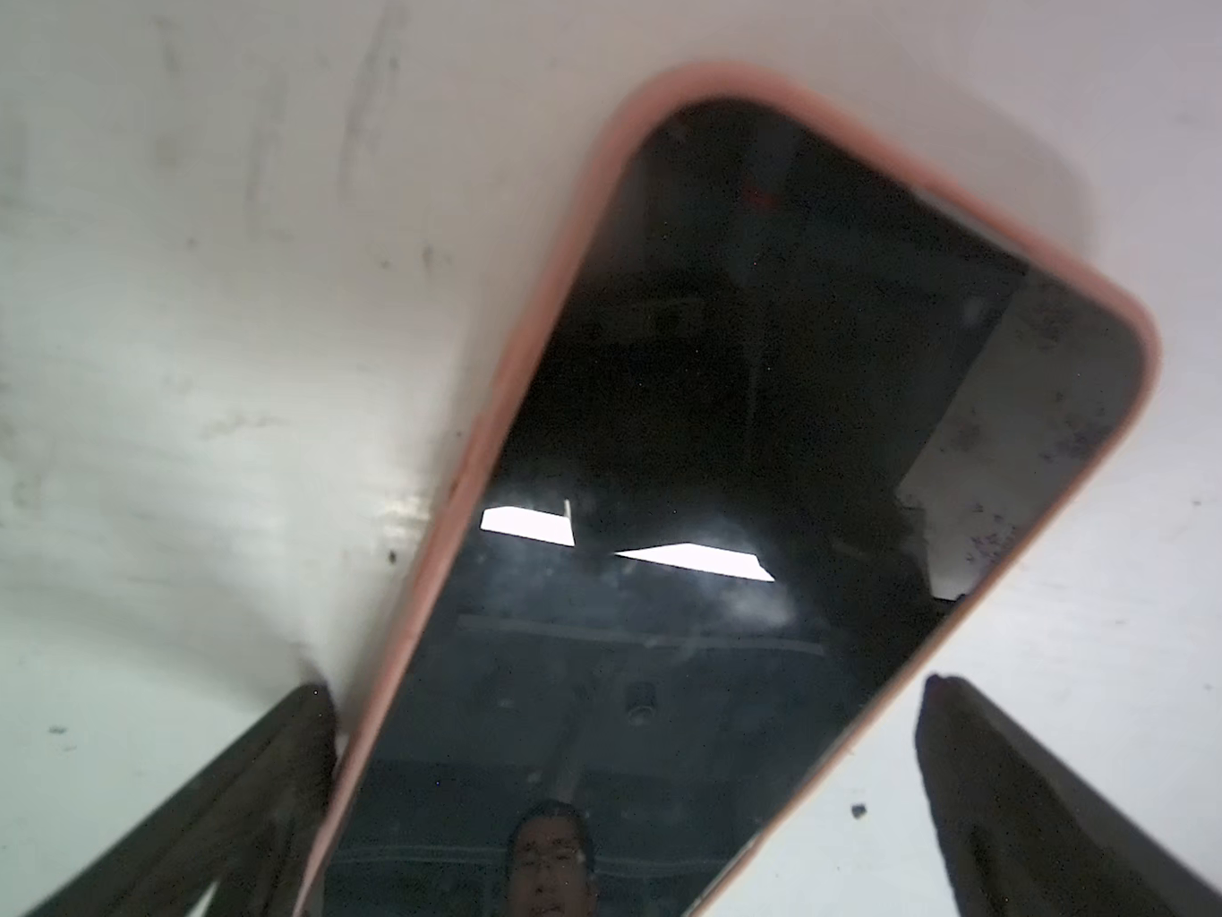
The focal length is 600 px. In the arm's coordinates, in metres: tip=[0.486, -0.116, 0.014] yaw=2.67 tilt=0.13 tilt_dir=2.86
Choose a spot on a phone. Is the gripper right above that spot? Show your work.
Phone: pixel (760, 494)
Where the gripper would land: (624, 710)
Offset right in the picture ≈ 0.019 m
Offset up in the picture ≈ 0.037 m
Picture right, in the arm's axes = (cos(yaw), sin(yaw)) = (cos(2.67), sin(2.67)) = (-0.891, 0.454)
Picture up, in the arm's axes = (-sin(yaw), cos(yaw)) = (-0.454, -0.891)
Move = offset right × picture right + offset up × picture up = 0.019 × (-0.891, 0.454) + 0.037 × (-0.454, -0.891) = (-0.034, -0.024) m
Target = tip + move = (0.486, -0.116) + (-0.034, -0.024) = (0.452, -0.140) m
Length of the move = √((-0.034)² + (-0.024)²) = 0.042 m
Lined up (within 0.02 m)? 0.042 ≥ 0.02, so no
